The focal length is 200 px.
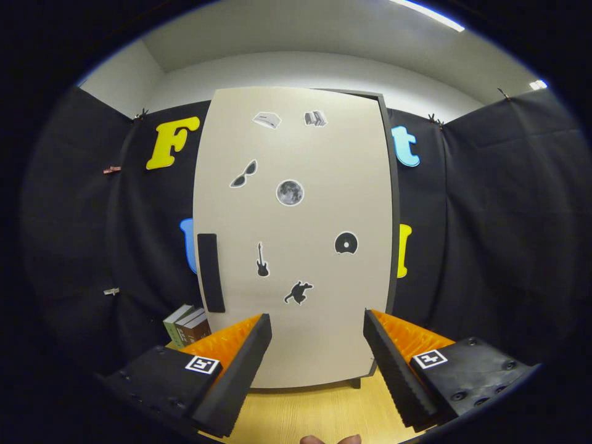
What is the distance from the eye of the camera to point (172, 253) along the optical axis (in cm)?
75.8

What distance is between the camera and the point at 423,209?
35.74 inches

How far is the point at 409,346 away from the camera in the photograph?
76 mm

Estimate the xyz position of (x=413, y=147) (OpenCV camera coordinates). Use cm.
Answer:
(62.4, -48.0, 89.5)

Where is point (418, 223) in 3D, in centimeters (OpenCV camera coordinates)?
(62.9, 0.3, 90.9)

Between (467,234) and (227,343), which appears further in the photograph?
(467,234)

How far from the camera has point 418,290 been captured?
914 mm

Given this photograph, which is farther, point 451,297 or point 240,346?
point 451,297

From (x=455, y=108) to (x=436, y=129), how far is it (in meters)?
0.520

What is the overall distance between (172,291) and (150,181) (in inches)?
22.58

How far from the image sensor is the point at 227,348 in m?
0.090

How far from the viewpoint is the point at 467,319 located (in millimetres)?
665

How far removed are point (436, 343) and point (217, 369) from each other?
113 millimetres

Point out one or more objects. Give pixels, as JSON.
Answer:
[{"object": "wooden worktop", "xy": [309, 413]}, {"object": "cabinet door", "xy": [309, 155]}, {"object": "dark handle", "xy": [211, 271]}]

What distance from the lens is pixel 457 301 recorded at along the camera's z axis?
768 millimetres

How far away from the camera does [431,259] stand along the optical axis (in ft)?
2.985

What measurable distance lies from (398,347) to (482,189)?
1.127 meters

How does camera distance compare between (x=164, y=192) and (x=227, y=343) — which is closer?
(x=227, y=343)
